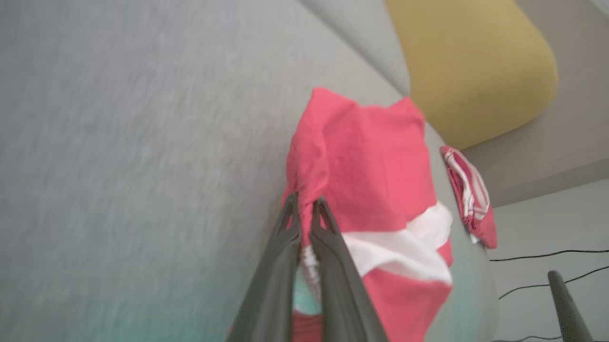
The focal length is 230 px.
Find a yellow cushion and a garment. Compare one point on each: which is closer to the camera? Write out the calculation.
Yellow cushion: at (481, 62), depth ≈ 61.5 cm
Garment: at (468, 185), depth ≈ 41.3 cm
Compare the depths: 41.3 < 61.5
Answer: garment
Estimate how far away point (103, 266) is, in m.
0.077
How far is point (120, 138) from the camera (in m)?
0.091
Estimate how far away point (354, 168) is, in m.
0.123
